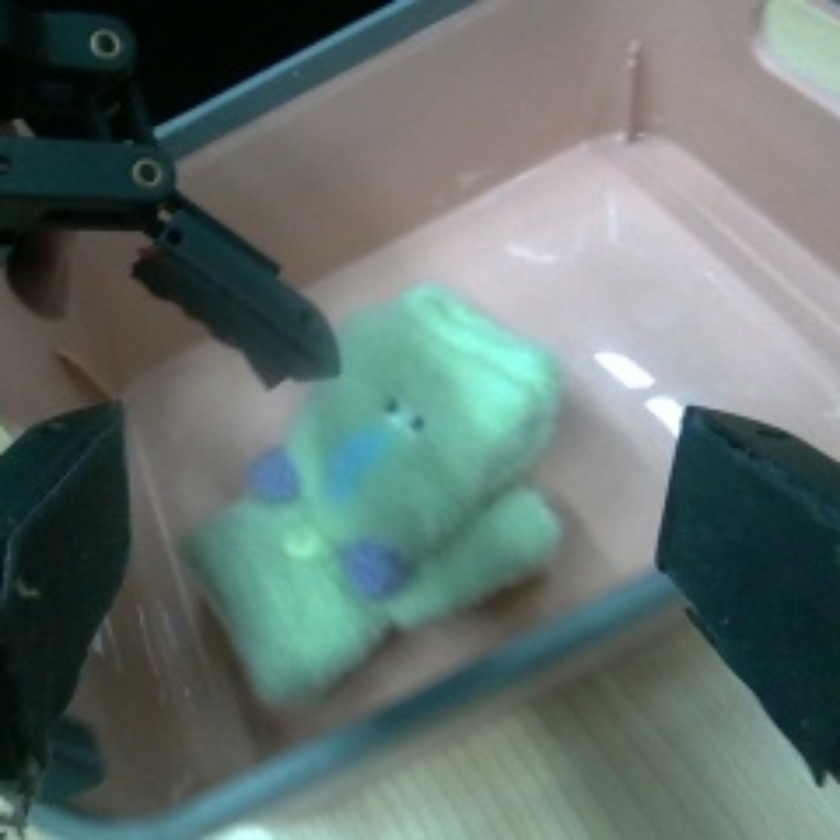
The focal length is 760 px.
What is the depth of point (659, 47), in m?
0.260
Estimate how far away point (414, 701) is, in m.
0.136
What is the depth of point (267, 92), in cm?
24.1
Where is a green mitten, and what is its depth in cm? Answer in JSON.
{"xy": [386, 526], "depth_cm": 19.5}
